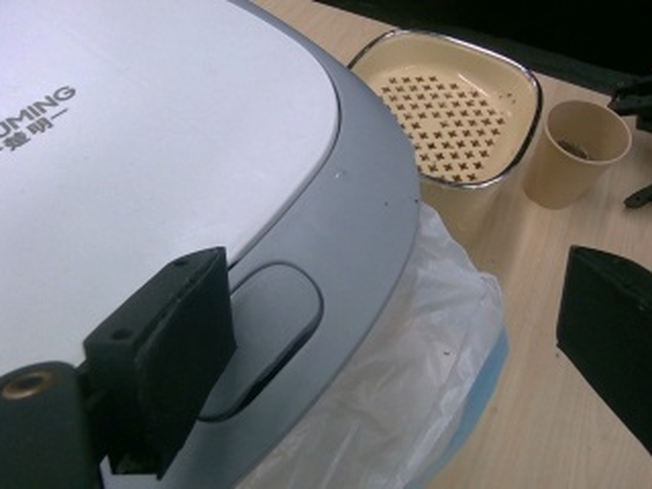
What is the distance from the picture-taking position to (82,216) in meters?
0.104

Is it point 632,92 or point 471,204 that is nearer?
point 471,204

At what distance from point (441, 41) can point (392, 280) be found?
0.985 ft

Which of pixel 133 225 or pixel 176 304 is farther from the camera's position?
pixel 133 225

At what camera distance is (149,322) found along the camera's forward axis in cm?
6.7

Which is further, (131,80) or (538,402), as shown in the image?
(538,402)

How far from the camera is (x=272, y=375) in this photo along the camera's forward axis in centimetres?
10.6

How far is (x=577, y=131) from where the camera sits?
1.301 ft

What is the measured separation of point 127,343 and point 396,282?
74 mm

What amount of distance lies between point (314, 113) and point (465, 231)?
0.255 meters

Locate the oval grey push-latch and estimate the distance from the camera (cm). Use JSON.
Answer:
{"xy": [259, 337], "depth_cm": 10.8}

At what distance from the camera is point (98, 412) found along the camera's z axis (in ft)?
0.205

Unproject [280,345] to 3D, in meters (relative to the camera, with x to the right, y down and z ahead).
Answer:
(-0.011, 0.024, 0.108)

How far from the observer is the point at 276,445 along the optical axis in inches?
3.99

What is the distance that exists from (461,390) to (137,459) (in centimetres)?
10.0

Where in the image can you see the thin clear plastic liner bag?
(420, 347)

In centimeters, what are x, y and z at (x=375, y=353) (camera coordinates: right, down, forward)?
(1.5, 3.2, 12.7)

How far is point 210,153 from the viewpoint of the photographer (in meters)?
0.132

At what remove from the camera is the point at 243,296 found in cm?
11.2
